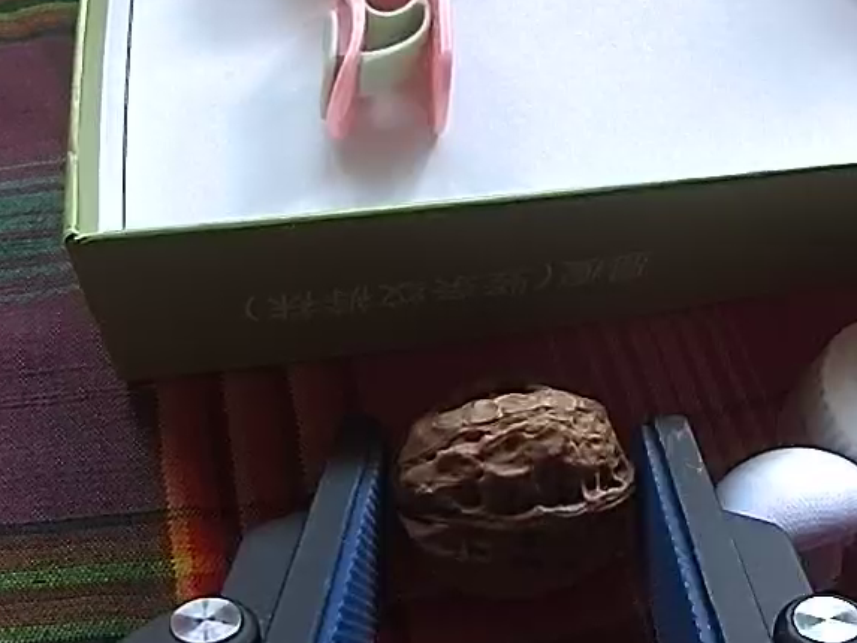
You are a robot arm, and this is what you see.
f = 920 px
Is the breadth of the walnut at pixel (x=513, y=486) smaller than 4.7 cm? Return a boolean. true
